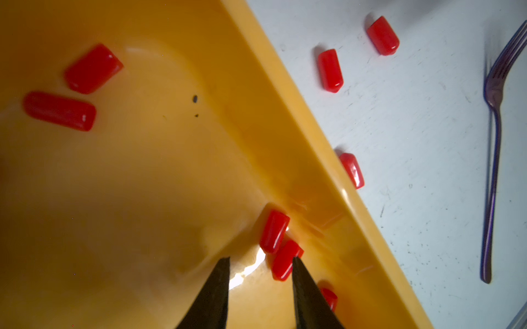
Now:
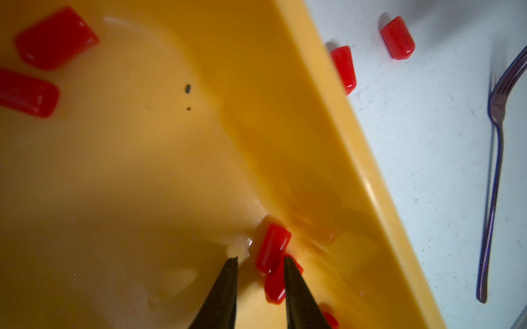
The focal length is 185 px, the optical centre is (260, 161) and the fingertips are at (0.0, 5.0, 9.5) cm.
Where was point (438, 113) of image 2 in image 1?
[430, 102]
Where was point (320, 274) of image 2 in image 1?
[318, 254]
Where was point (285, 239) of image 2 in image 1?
[283, 224]
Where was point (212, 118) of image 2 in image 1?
[216, 121]
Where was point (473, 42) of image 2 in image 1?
[464, 31]
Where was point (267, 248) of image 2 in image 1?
[269, 232]
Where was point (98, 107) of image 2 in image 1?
[126, 119]
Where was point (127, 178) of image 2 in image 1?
[150, 175]
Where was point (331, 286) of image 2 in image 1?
[329, 264]
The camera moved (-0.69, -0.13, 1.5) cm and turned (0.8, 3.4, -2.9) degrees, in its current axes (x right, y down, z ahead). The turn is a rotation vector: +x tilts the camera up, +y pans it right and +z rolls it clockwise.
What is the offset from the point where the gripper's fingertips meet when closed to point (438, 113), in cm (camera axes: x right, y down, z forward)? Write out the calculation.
Match in image 1: (430, 102)
Lens distortion: small
With the camera's turn undone = (430, 102) rotated by (-0.8, -3.4, 2.9) degrees = (413, 116)
Parallax in x = 413 − 438 = -25 px
Pixels from centre = 413 − 260 = 153 px
Depth = (focal length × move right − pixels from centre × move ahead) ÷ parallax = (185 × (-0.69) − 153 × 1.5) ÷ (-25) = (-127.65 − 229.5) ÷ (-25) = -357.15 ÷ (-25) = 14.3 cm
Right of the camera ≈ 13.8 cm
Down from the camera ≈ -3.5 cm
From the fingertips = (right, down, depth) − fingertips = (13.8, -3.5, 14.3) − (0.0, 5.0, 9.5) = (13.8, -8.5, 4.8) cm
Would the fingertips close on that exact spot? no
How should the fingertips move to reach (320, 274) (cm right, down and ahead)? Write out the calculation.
Match in image 1: (318, 254)
Lens distortion: small
With the camera's turn undone = (318, 254) rotated by (-0.8, -3.4, 2.9) degrees = (302, 258)
Parallax in x = 302 − 320 = -18 px
Pixels from centre = 302 − 260 = 42 px
Depth = (focal length × move right − pixels from centre × move ahead) ÷ parallax = (185 × (-0.69) − 42 × 1.5) ÷ (-18) = (-127.65 − 63) ÷ (-18) = -190.65 ÷ (-18) = 10.6 cm
Right of the camera ≈ 3.4 cm
Down from the camera ≈ 6.1 cm
From the fingertips = (right, down, depth) − fingertips = (3.4, 6.1, 10.6) − (0.0, 5.0, 9.5) = (3.4, 1.1, 1.1) cm
Would the fingertips close on that exact spot? maybe
